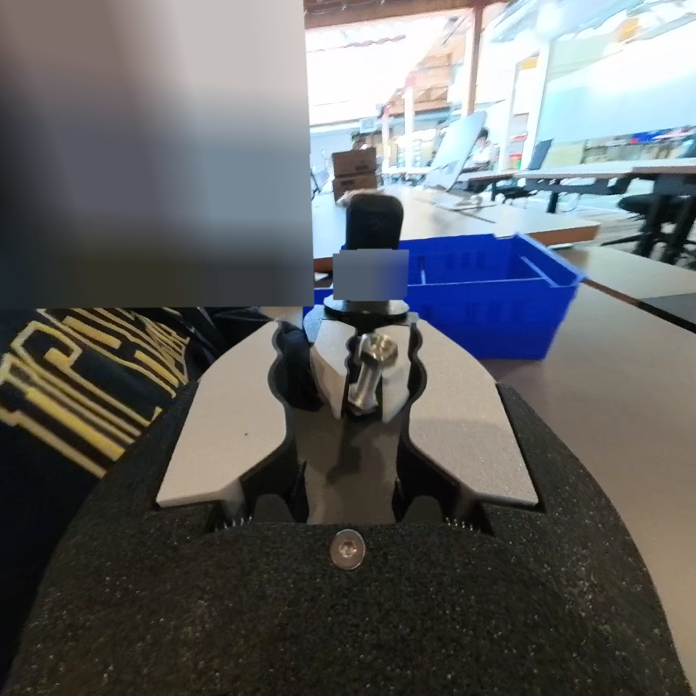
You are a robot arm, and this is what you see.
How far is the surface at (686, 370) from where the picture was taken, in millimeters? About 299 millimeters.
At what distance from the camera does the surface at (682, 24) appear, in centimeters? 322.6 centimeters, roughly.
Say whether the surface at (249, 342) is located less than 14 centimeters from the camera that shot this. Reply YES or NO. YES.
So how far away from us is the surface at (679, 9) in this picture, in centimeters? That's 324.1 centimeters.
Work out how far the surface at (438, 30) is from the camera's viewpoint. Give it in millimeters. Somewhere near 4713 millimeters.
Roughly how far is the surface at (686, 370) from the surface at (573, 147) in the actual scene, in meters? Roughly 6.152 meters in a straight line.
